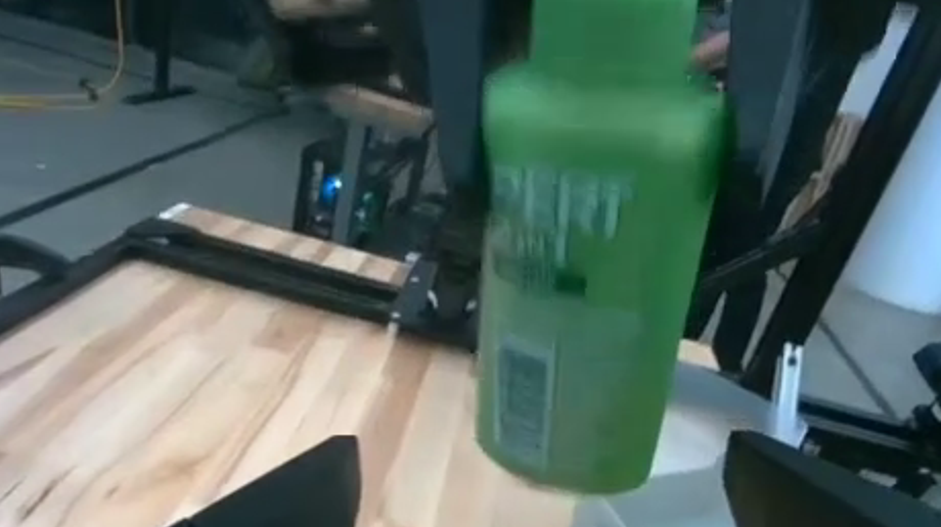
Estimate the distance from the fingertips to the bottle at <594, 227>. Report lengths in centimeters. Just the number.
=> 3.7
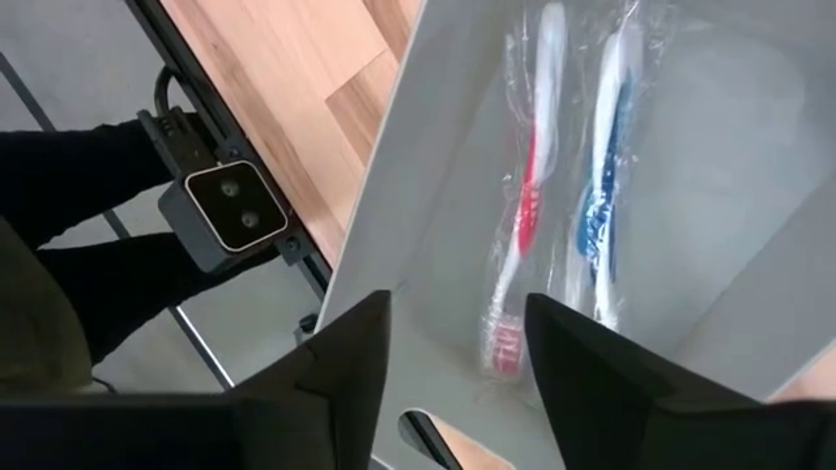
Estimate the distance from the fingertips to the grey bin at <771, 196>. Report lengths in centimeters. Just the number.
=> 13.4
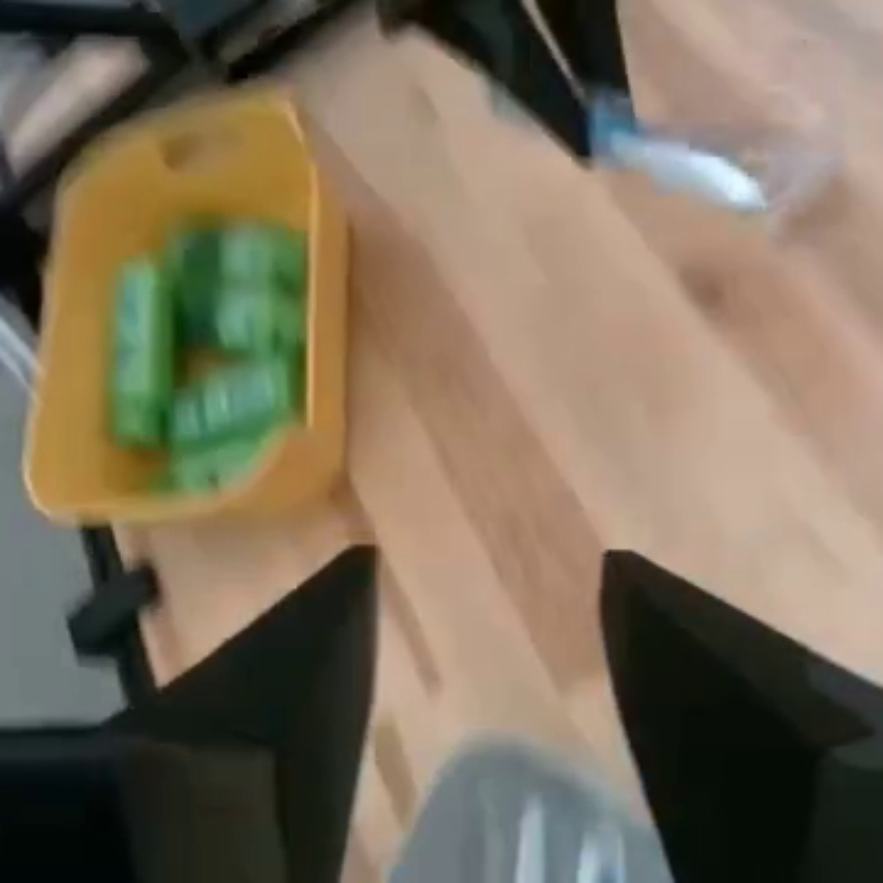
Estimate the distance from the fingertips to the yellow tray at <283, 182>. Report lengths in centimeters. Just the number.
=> 35.9
